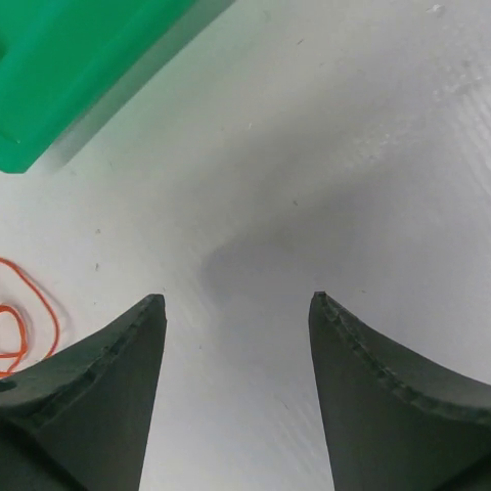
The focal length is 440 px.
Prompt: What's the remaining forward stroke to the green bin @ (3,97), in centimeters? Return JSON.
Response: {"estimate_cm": 5.4}

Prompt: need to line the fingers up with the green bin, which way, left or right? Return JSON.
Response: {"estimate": "left"}

